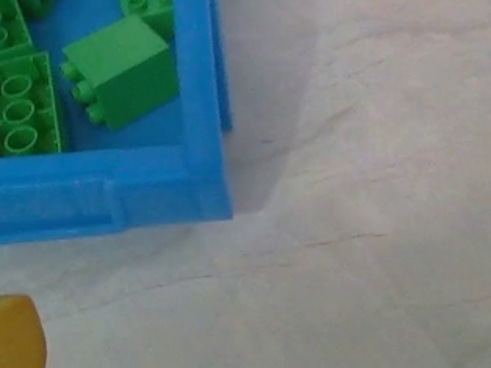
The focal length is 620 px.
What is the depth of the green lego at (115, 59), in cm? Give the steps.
Actual size ≈ 4.4 cm
Edge pixels: (100, 29), (143, 115)
Size in pixels = sqrt((143 - 100)^2 + (115 - 29)^2) = 96 px
Distance = focal length * actual size / size in pixels = 620 * 4.4 / 96 = 28.4 cm
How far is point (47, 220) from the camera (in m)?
0.22
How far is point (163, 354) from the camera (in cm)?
22.5
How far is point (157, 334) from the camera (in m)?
0.23
